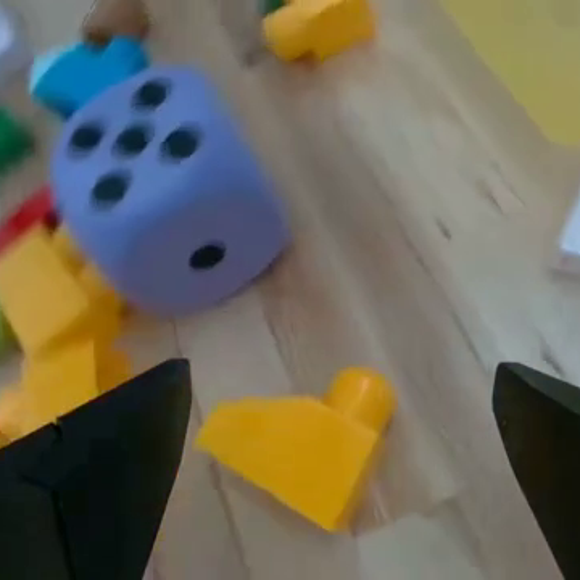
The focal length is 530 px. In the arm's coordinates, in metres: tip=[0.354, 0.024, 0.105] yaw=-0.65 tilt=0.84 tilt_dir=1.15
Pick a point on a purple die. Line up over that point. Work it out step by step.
Purple die: at (160, 187)
Where the gripper would land: (392, 459)
Gap right in the image: about -0.073 m
Gap up in the image: about 0.089 m
Image right, in the arm's axes = (cos(yaw), sin(yaw)) = (cos(-0.65), sin(-0.65)) = (0.796, -0.605)
Image up, in the arm's axes = (-sin(yaw), cos(yaw)) = (0.605, 0.796)
Move = gap right * image right + gap up * image up = -0.073 * (0.796, -0.605) + 0.089 * (0.605, 0.796) = (-0.004, 0.115) m
Target = tip + move = (0.354, 0.024) + (-0.004, 0.115) = (0.350, 0.139) m
Distance to move = sqrt((-0.004)^2 + 0.115^2) = 0.115 m
Lined up already (within 0.02 m)? 0.115 >= 0.02, so no
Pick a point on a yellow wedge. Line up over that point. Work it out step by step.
Yellow wedge: at (298, 439)
Where the gripper would land: (392, 459)
Gap right in the image: about -0.032 m
Gap up in the image: about 0.004 m
Image right, in the arm's axes = (cos(yaw), sin(yaw)) = (cos(-0.65), sin(-0.65)) = (0.796, -0.605)
Image up, in the arm's axes = (-sin(yaw), cos(yaw)) = (0.605, 0.796)
Move = gap right * image right + gap up * image up = -0.032 * (0.796, -0.605) + 0.004 * (0.605, 0.796) = (-0.023, 0.023) m
Target = tip + move = (0.354, 0.024) + (-0.023, 0.023) = (0.331, 0.047) m
Distance to move = sqrt((-0.023)^2 + 0.023^2) = 0.033 m
Lined up already (within 0.02 m)? 0.033 >= 0.02, so no
